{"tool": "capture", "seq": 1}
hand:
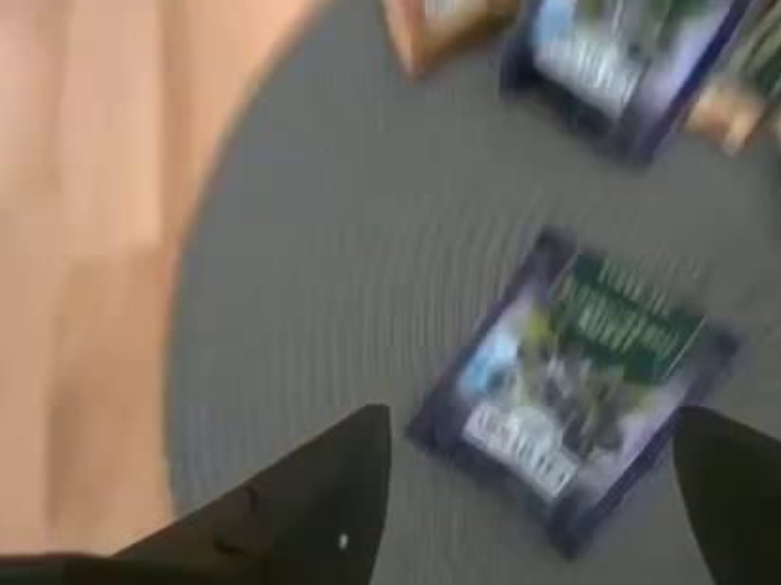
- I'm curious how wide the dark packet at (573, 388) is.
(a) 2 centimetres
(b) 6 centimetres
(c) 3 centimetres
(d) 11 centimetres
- b
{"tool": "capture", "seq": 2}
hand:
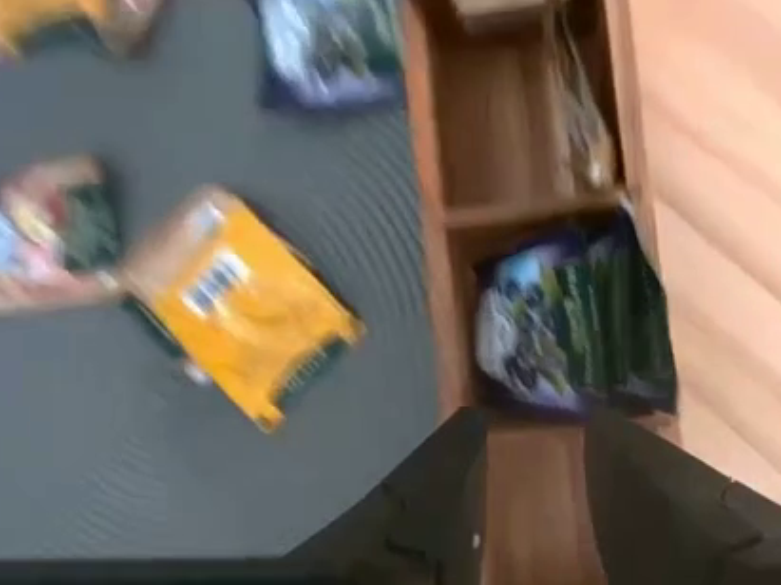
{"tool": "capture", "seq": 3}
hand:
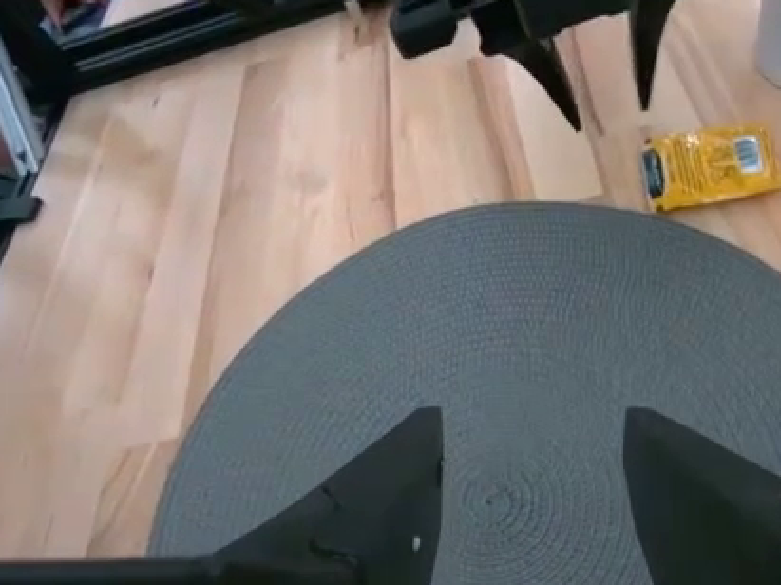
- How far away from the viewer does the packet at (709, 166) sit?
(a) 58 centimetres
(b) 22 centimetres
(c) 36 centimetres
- c
